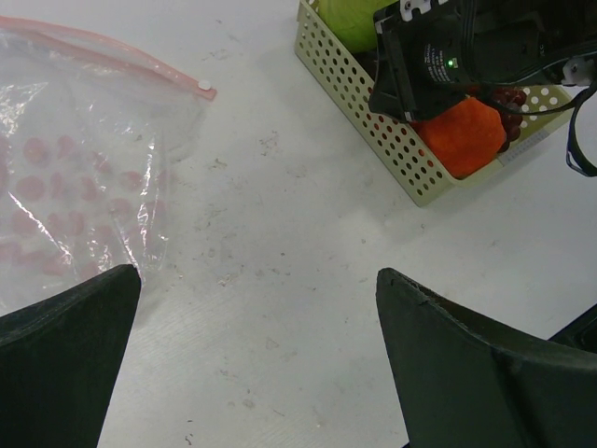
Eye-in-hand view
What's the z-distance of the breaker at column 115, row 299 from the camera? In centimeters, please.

breaker not visible

Where in the image can you see the bag?

column 68, row 177

